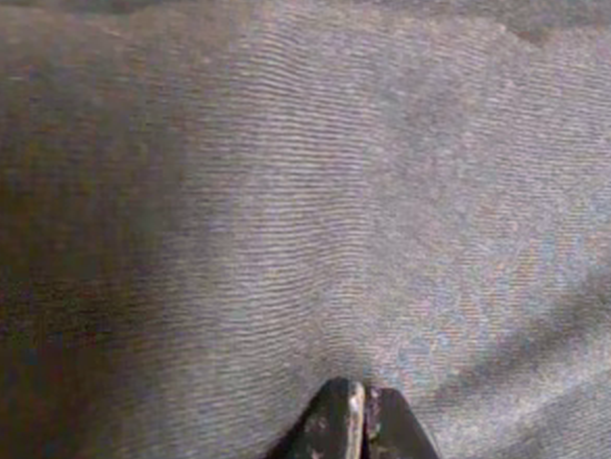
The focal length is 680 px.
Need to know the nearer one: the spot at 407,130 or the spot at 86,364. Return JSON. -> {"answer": "spot at 86,364"}
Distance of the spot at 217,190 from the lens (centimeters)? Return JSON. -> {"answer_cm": 8.6}
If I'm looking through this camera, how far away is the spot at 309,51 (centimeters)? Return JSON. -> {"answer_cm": 9.3}
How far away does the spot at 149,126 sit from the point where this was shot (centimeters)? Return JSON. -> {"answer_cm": 8.4}
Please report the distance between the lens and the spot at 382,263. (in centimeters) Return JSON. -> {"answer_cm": 10.0}
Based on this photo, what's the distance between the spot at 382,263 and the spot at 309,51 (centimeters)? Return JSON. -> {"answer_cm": 3.3}
